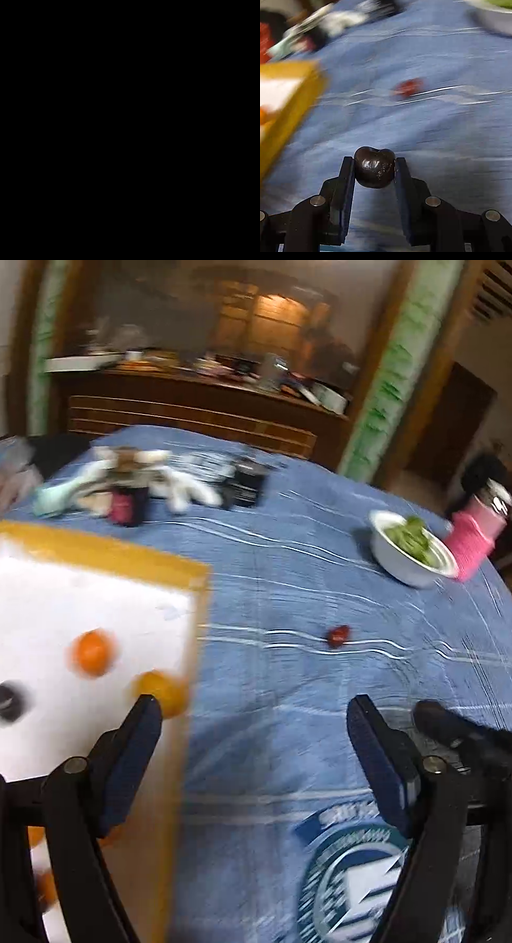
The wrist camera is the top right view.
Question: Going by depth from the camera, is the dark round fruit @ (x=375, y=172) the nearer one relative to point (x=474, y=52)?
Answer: yep

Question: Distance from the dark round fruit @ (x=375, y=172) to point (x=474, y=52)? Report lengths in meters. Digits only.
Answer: 0.215

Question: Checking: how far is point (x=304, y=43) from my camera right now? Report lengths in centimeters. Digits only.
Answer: 37.0

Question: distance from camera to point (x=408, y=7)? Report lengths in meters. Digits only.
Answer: 0.375

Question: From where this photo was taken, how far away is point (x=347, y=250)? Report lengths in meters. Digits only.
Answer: 0.138

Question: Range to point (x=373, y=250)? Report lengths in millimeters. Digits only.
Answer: 135

